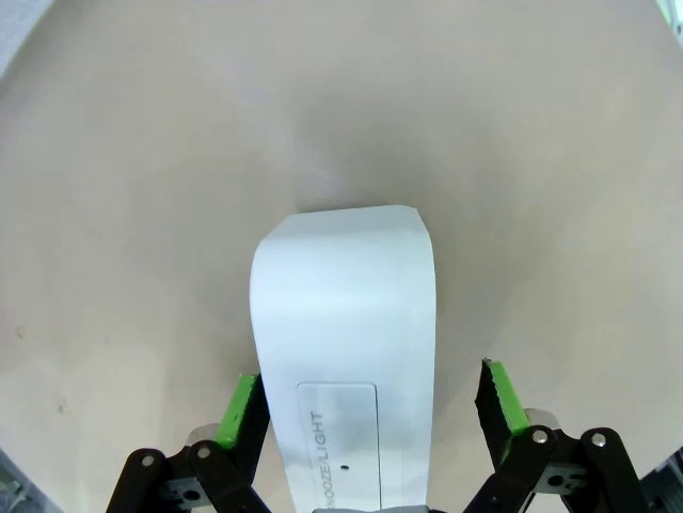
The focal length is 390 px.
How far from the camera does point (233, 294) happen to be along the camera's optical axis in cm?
17.0

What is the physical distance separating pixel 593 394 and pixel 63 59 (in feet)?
1.110

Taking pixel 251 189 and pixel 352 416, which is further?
pixel 251 189

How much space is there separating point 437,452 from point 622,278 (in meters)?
0.138

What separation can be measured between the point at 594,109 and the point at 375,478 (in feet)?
0.564

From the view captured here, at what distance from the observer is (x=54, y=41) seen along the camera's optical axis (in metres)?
0.133

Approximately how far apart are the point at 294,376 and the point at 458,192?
10.0 cm

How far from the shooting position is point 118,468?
0.216 metres

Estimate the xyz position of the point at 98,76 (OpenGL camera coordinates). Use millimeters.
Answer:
(-114, 86, -140)

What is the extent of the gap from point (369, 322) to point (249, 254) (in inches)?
3.44

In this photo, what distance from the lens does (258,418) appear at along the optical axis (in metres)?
0.130

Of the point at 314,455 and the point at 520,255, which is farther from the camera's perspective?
the point at 520,255

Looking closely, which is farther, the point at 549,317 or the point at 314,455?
the point at 549,317

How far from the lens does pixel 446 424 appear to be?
0.189 m

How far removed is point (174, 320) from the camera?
17.5cm

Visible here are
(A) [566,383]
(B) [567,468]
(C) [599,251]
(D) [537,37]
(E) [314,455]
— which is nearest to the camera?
(B) [567,468]

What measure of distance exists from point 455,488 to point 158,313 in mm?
201

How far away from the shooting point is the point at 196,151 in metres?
0.151

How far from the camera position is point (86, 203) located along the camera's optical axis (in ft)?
0.521

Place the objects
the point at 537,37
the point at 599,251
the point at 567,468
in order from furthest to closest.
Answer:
1. the point at 599,251
2. the point at 537,37
3. the point at 567,468

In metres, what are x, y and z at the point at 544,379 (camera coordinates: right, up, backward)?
(0.107, -0.062, -0.179)

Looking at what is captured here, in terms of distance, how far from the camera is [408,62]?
0.450 feet

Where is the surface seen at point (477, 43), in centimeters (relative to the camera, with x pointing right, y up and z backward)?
(5.5, 8.8, -13.3)
